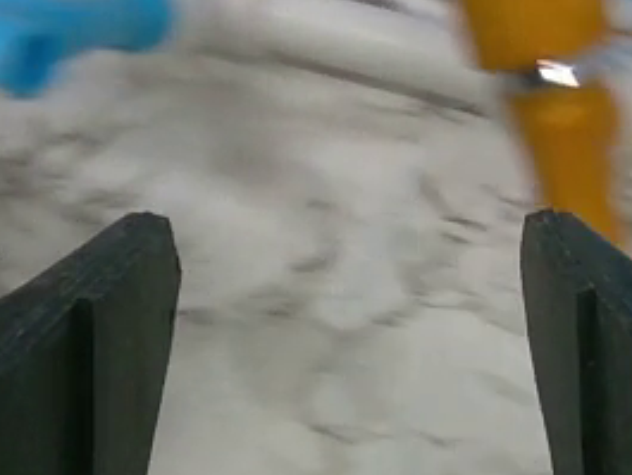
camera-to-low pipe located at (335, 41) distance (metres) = 0.329
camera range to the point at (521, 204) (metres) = 0.339
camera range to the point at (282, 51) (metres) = 0.341
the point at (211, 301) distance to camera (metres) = 0.363
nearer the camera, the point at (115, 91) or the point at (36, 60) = point at (36, 60)
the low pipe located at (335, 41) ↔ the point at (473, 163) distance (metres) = 0.068
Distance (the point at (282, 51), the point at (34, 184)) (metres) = 0.116
